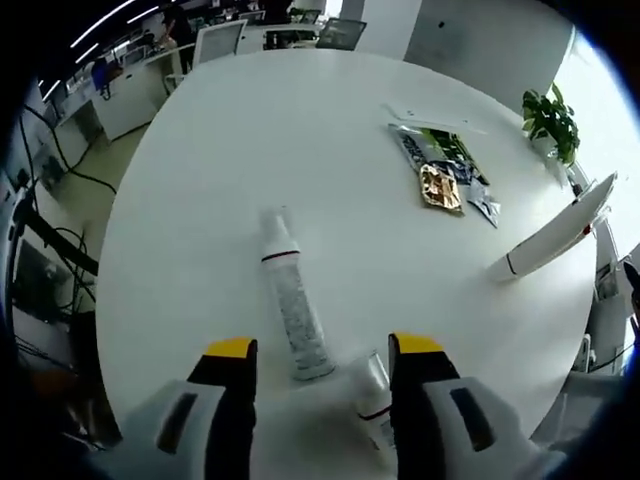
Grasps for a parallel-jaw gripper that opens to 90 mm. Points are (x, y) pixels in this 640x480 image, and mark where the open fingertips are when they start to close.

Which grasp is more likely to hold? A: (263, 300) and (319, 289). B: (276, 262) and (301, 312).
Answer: A

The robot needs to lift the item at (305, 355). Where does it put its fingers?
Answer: [[259, 293], [316, 279]]

